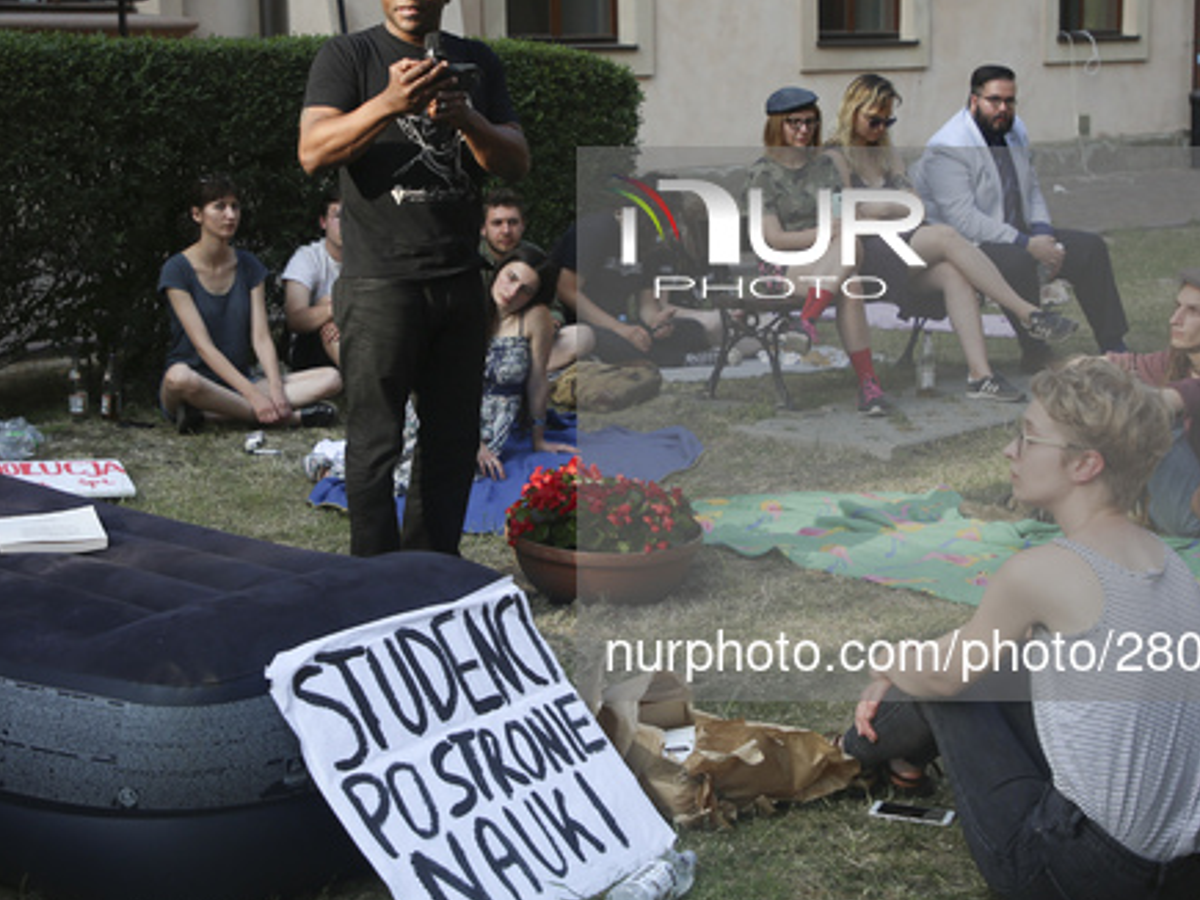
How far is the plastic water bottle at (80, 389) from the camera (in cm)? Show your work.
Endpoints: (79, 357), (78, 421)
Physical size ≈ 28.8 cm
Size in pixels = √((79 − 78)² + (421 − 357)²) = 64 px
Focal length ≈ 1840 px
Depth = focal length × physical size ÷ size in pixels = 1840 × 28.8 ÷ 64 = 828.0 cm
